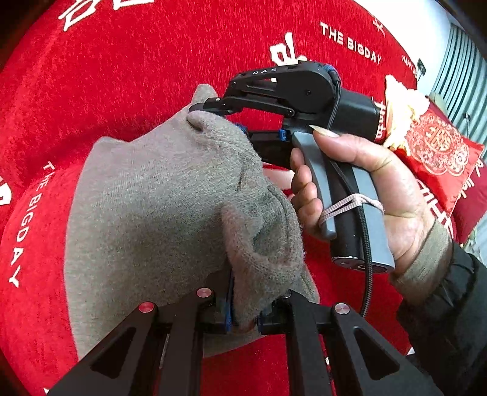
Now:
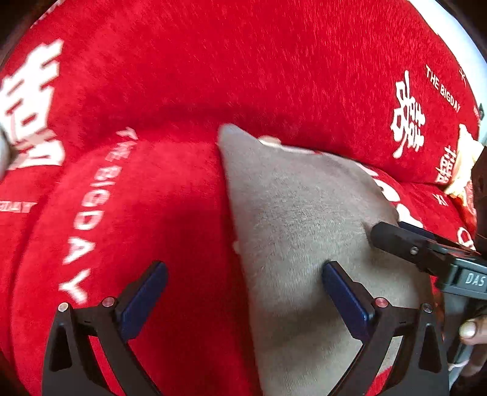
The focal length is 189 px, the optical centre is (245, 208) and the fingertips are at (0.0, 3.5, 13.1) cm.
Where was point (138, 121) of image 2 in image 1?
[50, 155]
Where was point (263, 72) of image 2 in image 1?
[119, 88]
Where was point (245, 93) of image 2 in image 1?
[107, 111]
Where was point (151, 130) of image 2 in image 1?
[62, 159]
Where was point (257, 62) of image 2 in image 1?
[113, 82]
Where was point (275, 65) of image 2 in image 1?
[127, 78]
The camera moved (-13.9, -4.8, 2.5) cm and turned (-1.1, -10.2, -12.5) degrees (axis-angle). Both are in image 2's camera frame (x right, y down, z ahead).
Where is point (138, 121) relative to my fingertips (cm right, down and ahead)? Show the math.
Same point in image 1: (50, 155)
Lens distortion: too large to triangulate
Depth ≈ 23.7 cm
Right of the camera ≈ -16.7 cm
Down from the camera ≈ -13.5 cm
From the fingertips = (right, down, depth) - fingertips = (-16.7, -13.5, 23.7) - (0.0, 3.5, 13.1) = (-16.7, -17.0, 10.6) cm
Is that point where the fingertips would close? no
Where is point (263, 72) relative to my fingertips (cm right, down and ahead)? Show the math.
Same point in image 1: (119, 88)
Lens distortion: too large to triangulate
Depth ≈ 20.0 cm
Right of the camera ≈ 2.4 cm
Down from the camera ≈ -17.9 cm
From the fingertips = (right, down, depth) - fingertips = (2.4, -17.9, 20.0) - (0.0, 3.5, 13.1) = (2.4, -21.4, 6.9) cm
Is that point where the fingertips would close? no
